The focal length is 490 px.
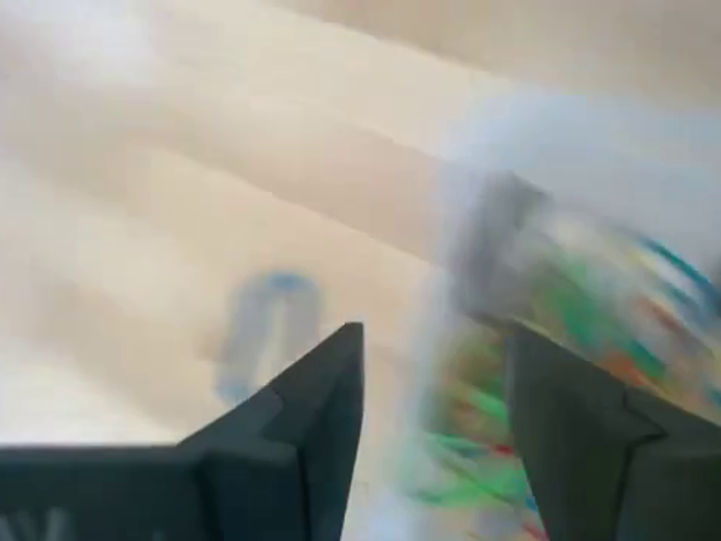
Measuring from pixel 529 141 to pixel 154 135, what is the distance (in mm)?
201

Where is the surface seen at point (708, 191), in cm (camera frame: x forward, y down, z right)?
(18.2, -3.1, 13.7)

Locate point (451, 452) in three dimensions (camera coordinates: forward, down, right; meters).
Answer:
(0.213, 0.080, 0.040)

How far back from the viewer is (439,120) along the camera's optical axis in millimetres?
220

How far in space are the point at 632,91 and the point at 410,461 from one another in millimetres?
185

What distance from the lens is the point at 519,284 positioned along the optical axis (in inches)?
8.02

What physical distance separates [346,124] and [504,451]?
0.543ft

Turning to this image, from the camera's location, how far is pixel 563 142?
0.20 m

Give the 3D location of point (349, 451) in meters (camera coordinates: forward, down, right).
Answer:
(0.086, 0.032, -0.002)

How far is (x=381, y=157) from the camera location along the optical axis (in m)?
0.23

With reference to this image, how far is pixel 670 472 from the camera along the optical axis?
0.169ft

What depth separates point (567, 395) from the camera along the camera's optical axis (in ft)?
0.25

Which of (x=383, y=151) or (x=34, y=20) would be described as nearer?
(x=383, y=151)

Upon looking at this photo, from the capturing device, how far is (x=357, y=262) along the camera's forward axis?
0.23 meters

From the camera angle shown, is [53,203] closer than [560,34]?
No

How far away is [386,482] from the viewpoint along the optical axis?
22.3 centimetres

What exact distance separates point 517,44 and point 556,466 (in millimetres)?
189

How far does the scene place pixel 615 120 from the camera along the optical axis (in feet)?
0.64

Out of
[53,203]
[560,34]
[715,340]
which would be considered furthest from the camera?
[53,203]

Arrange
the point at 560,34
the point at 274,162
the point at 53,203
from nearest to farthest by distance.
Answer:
the point at 560,34 → the point at 274,162 → the point at 53,203

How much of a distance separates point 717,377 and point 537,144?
0.12m

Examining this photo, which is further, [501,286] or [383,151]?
[383,151]
